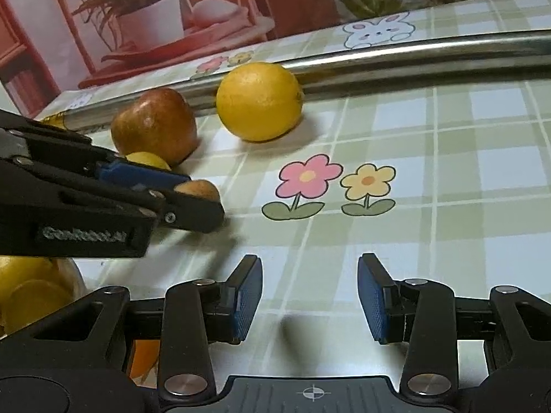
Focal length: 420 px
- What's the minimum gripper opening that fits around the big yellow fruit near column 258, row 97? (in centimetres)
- around 6.0 cm
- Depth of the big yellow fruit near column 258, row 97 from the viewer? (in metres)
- around 0.265 m
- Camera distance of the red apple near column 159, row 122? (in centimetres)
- around 28.3 cm
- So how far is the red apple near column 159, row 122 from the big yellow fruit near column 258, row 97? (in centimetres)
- around 7.7 cm
